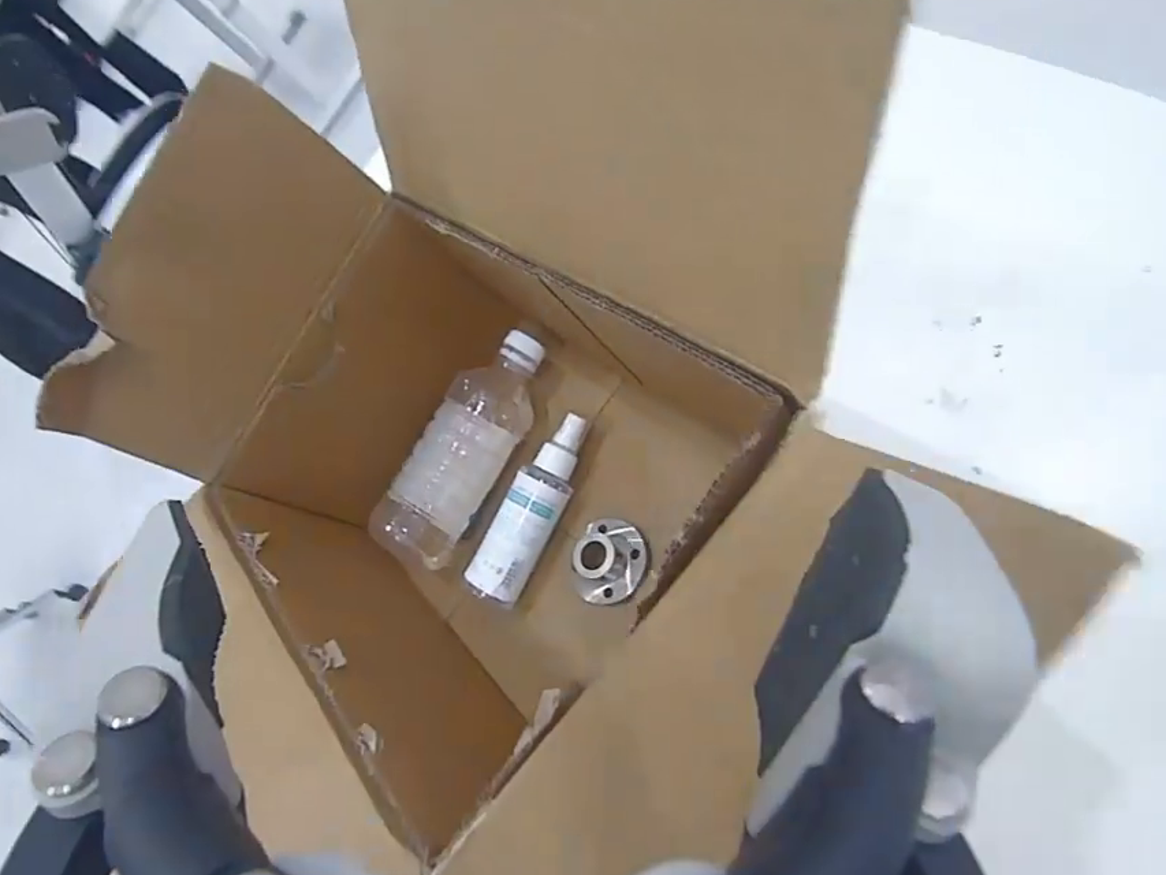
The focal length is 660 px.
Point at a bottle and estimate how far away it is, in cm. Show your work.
Position in the image: (480, 421)
Edges: (400, 555), (533, 338)
Apparent size = √((533 − 400)² + (555 − 338)²) = 255 px
Real size ≈ 18.2 cm
Depth = focal length × real size / apparent size = 660 × 18.2 / 255 = 47.1 cm
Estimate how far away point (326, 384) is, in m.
0.452
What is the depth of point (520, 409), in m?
0.471
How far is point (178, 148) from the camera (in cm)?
34.5
